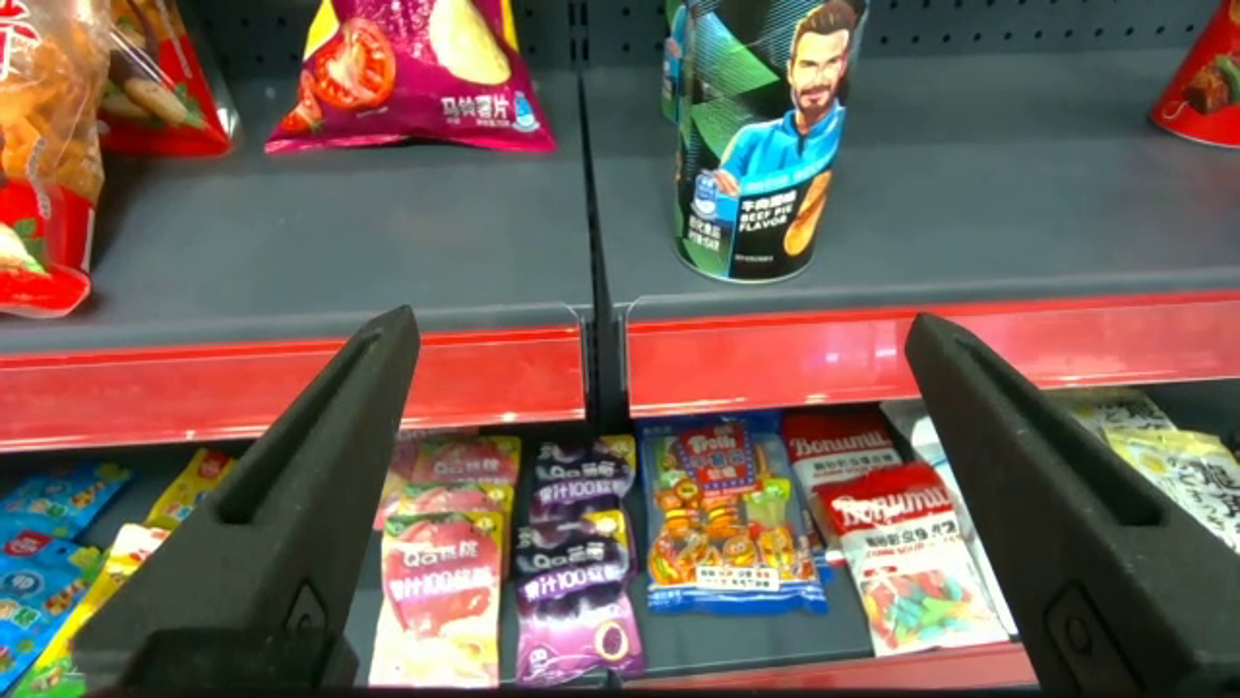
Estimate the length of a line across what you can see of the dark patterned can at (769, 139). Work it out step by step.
Real size ≈ 6.1 cm
Endpoints: (680, 135), (839, 143)
Apparent size = √((839 − 680)² + (143 − 135)²) = 159 px
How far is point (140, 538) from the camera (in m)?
0.640
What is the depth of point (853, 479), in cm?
64.7
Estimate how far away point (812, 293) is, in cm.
26.8
